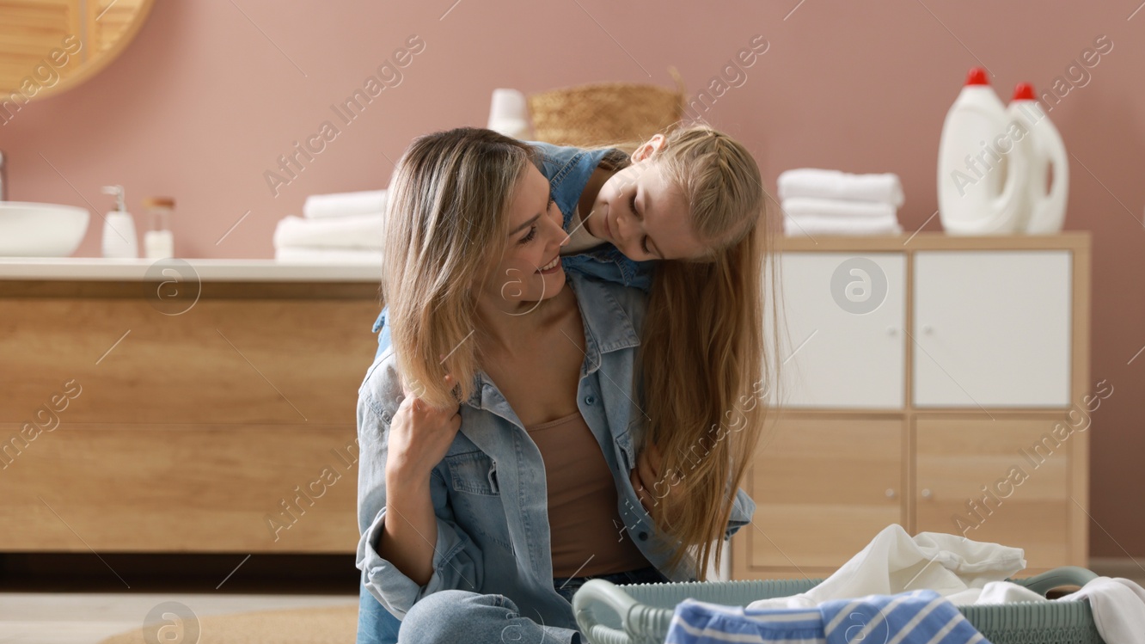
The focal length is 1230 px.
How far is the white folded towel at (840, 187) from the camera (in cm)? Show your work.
Edges: (777, 182), (902, 190)
True size ≈ 24.1 cm
Apparent size = √((902 − 777)² + (190 − 182)²) = 125 px
Distance = focal length × true size / apparent size = 1230 × 24.1 / 125 = 237.1 cm
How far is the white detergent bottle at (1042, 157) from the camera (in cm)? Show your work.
Edges: (1030, 83), (1048, 233)
True size ≈ 29.1 cm
Apparent size = √((1048 − 1030)² + (233 − 83)²) = 151 px
Distance = focal length × true size / apparent size = 1230 × 29.1 / 151 = 237.0 cm
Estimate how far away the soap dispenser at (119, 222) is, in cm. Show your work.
Edges: (120, 185), (119, 258)
True size ≈ 15.5 cm
Apparent size = √((120 − 119)² + (258 − 185)²) = 73 px
Distance = focal length × true size / apparent size = 1230 × 15.5 / 73 = 261.2 cm
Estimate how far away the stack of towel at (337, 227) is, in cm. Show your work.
Edges: (274, 233), (383, 237)
True size ≈ 22.1 cm
Apparent size = √((383 − 274)² + (237 − 233)²) = 109 px
Distance = focal length × true size / apparent size = 1230 × 22.1 / 109 = 249.4 cm
